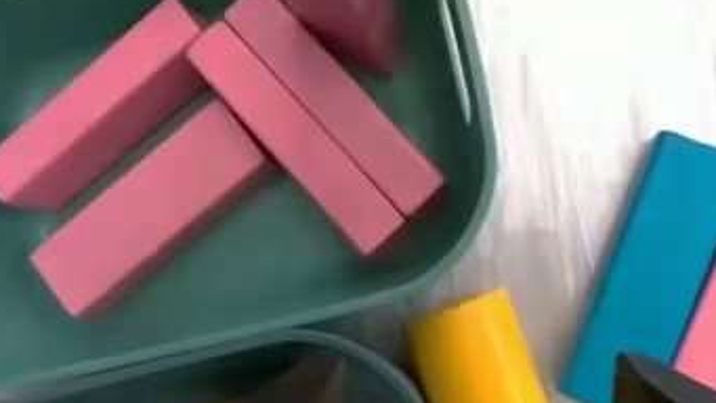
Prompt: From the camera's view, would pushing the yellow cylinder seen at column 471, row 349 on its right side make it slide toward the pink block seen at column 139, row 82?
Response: yes

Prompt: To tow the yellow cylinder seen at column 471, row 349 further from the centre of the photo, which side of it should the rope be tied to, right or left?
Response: right

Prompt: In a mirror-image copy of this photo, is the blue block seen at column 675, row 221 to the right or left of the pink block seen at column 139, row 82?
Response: left

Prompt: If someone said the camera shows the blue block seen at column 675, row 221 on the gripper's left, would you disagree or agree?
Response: disagree

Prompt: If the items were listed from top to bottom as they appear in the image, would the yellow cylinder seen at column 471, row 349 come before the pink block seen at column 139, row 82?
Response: no

